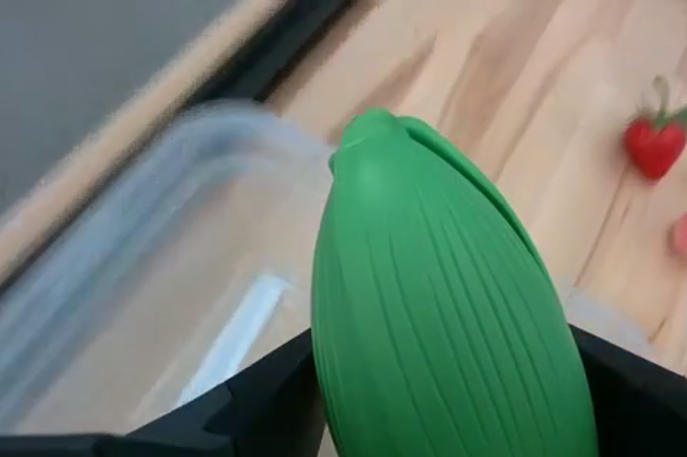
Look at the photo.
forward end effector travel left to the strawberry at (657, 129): 15.7cm.
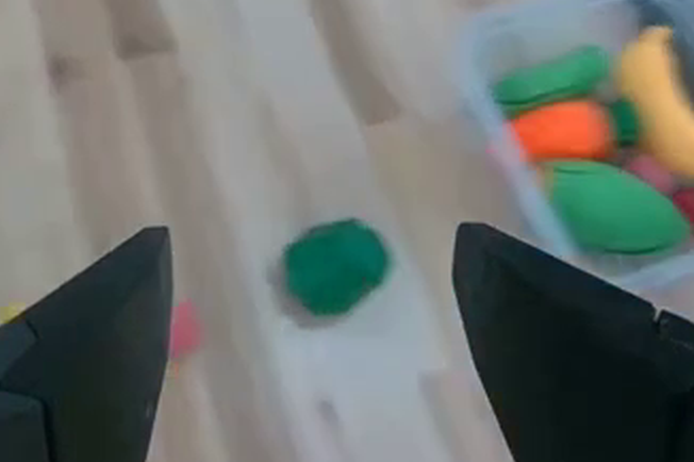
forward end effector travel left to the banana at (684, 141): 28.0cm.
